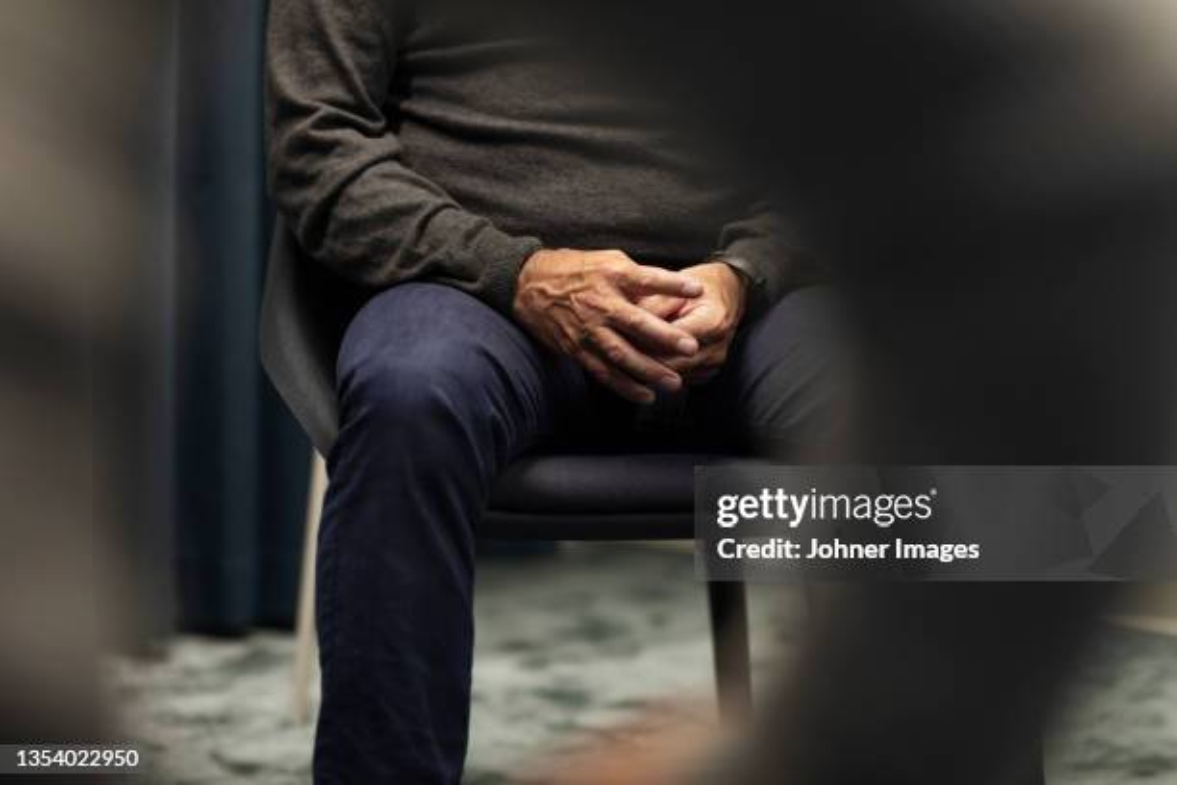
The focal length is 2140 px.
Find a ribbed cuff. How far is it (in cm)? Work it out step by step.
Location: (502, 266)
Edge pixels: (497, 310), (508, 235)
Size in the image = √((508 - 497)² + (310 - 235)²) = 76 px
Physical size ≈ 7.2 cm
Distance = focal length · physical size / size in the image = 2140 · 7.2 / 76 = 202.7 cm
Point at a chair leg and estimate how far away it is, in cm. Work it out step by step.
Location: (308, 595)
Edge pixels: (299, 722), (316, 453)
Size in the image = √((316 - 299)² + (722 - 453)²) = 270 px
Physical size ≈ 35.8 cm
Distance = focal length · physical size / size in the image = 2140 · 35.8 / 270 = 283.7 cm
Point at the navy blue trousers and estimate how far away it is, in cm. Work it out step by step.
Location: (441, 483)
Edge pixels: (314, 764), (818, 291)
Size in the image = √((818 - 314)² + (764 - 291)²) = 691 px
Physical size ≈ 61.8 cm
Distance = focal length · physical size / size in the image = 2140 · 61.8 / 691 = 191.4 cm
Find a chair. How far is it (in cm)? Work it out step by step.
Location: (514, 495)
Edge pixels: (260, 341), (745, 622)
Size in the image = √((745 - 260)² + (622 - 341)²) = 561 px
Physical size ≈ 54.2 cm
Distance = focal length · physical size / size in the image = 2140 · 54.2 / 561 = 206.8 cm
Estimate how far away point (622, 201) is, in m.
1.983
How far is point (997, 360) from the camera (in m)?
1.405
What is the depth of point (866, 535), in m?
1.675
